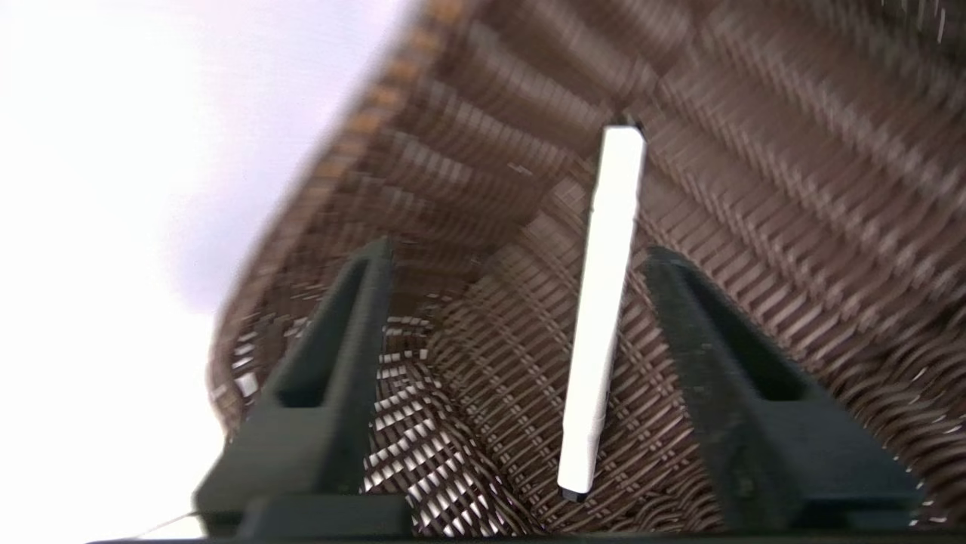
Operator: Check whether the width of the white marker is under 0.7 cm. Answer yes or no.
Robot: no
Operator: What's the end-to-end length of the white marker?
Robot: Estimated 16.3 cm.
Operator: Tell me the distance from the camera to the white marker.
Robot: Around 20.1 cm.
